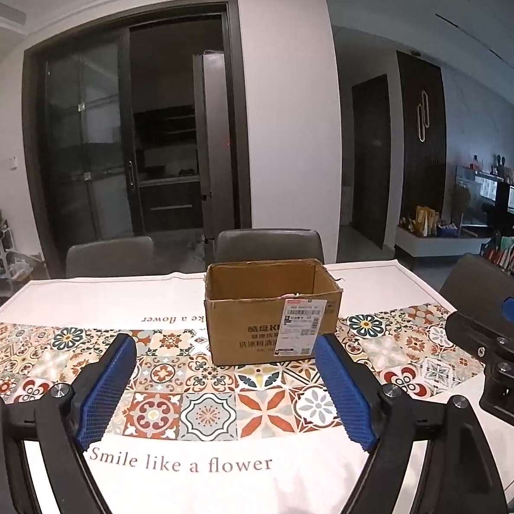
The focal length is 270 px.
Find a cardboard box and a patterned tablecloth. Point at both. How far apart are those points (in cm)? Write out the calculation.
Cardboard box: at (271, 312), depth: about 42.8 cm
Patterned tablecloth: at (211, 405), depth: about 40.0 cm
Difference across the image: about 18.3 cm
Depth difference = 42.8 - 40.0 = 2.8 cm
Total distance = sqrt(difference across the image^2 + depth difference^2) = sqrt(18.3^2 + 2.8^2) = 18.5 cm
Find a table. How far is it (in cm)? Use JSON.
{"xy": [185, 482], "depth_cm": 27.0}
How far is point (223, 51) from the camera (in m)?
1.271
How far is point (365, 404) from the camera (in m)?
0.075
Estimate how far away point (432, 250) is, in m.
2.045
